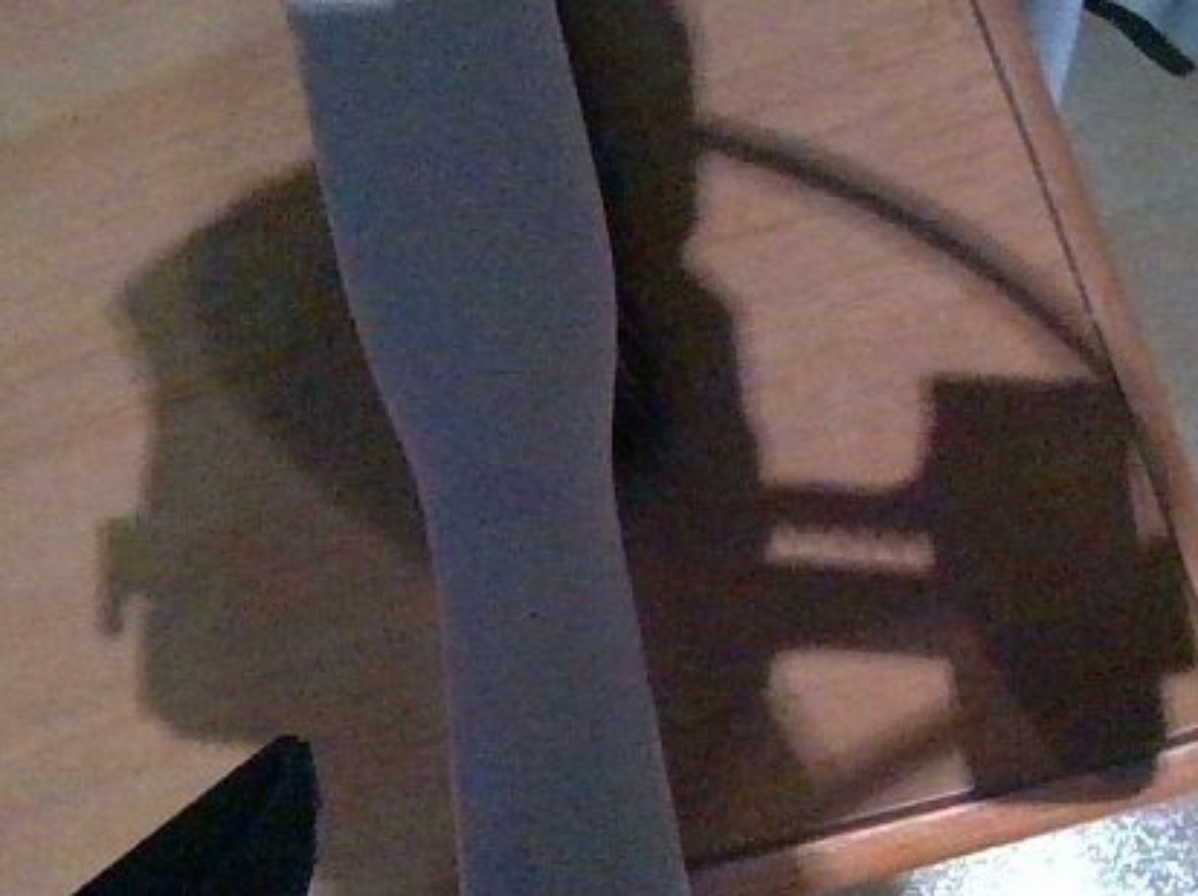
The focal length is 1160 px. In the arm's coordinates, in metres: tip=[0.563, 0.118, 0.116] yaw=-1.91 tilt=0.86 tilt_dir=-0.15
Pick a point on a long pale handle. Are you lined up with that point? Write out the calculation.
Long pale handle: at (456, 169)
Going straight down, the gripper lands at: (845, 835)
Error right in the picture ≈ -0.045 m
Error up in the picture ≈ 0.082 m
Picture right, in the arm's axes = (cos(yaw), sin(yaw)) = (cos(-1.91), sin(-1.91)) = (-0.333, -0.943)
Picture up, in the arm's axes = (-sin(yaw), cos(yaw)) = (0.943, -0.333)
Move = error right · picture right + error up · picture up = -0.045 · (-0.333, -0.943) + 0.082 · (0.943, -0.333) = (0.092, 0.015) m
Target = tip + move = (0.563, 0.118) + (0.092, 0.015) = (0.655, 0.133) m
Distance to move = √(0.092² + 0.015²) = 0.093 m
Lined up (within 0.02 m)? 0.093 ≥ 0.02, so no
